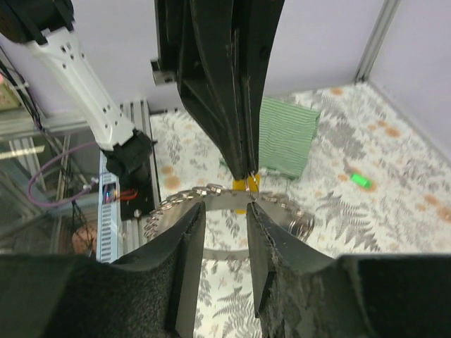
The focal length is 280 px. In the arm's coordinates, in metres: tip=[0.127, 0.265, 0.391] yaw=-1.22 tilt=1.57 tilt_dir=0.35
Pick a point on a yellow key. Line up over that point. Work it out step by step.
Yellow key: at (242, 186)
Where the gripper would land: (229, 335)
Offset right in the image ≈ 0.011 m
Offset up in the image ≈ 0.040 m
Image right, in the arm's axes = (cos(yaw), sin(yaw)) = (cos(-1.22), sin(-1.22)) = (0.344, -0.939)
Image up, in the arm's axes = (-sin(yaw), cos(yaw)) = (0.939, 0.344)
Move = offset right · image right + offset up · image up = 0.011 · (0.344, -0.939) + 0.040 · (0.939, 0.344) = (0.041, 0.003) m
New position = tip + move = (0.127, 0.265) + (0.041, 0.003) = (0.168, 0.268) m
Distance to move = √(0.041² + 0.003²) = 0.041 m
Lined up to begin with (within 0.02 m)? 0.041 ≥ 0.02, so no
